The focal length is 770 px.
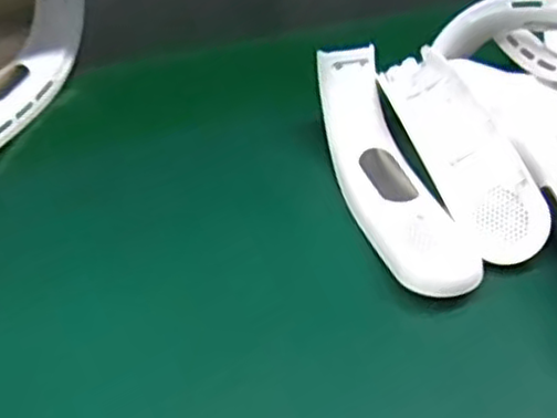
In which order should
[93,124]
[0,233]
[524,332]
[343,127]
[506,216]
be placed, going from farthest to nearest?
[93,124] > [0,233] > [343,127] > [506,216] > [524,332]

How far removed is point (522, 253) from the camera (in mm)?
451

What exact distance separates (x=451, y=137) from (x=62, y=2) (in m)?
0.33

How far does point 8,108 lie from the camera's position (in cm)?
57.4

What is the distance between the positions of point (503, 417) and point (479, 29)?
0.31m

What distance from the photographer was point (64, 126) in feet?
2.15

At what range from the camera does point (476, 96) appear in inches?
19.79

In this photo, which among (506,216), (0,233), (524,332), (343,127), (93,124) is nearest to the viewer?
(524,332)

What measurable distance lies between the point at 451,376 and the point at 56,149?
15.62 inches

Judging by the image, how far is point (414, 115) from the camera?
1.695 ft

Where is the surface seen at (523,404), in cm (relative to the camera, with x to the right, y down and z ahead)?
(11.9, 9.5, 36.8)

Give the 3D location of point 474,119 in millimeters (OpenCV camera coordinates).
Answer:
(128, -58, 497)

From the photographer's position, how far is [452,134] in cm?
50.2

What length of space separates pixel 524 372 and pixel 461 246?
92 millimetres

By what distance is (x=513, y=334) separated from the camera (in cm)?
40.6

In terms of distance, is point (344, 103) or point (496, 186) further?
point (344, 103)

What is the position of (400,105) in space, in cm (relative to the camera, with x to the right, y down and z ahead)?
(8.4, -7.1, 52.6)

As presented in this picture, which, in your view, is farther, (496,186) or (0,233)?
(0,233)

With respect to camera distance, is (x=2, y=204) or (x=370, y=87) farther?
(x=2, y=204)

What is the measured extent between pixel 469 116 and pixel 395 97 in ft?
0.19

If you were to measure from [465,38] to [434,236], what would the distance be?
0.20 metres

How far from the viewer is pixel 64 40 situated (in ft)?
2.07

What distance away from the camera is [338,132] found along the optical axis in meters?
0.53
